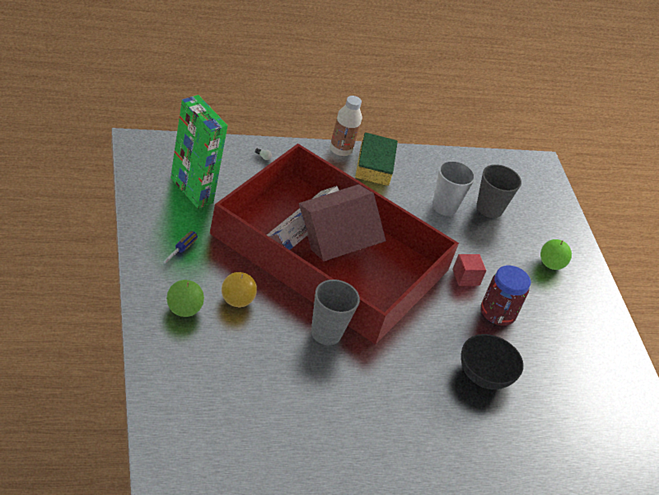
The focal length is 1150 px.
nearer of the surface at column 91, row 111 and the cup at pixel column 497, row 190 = The cup at pixel column 497, row 190
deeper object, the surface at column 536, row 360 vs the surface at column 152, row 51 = The surface at column 152, row 51
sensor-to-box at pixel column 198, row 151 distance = 2.12 m
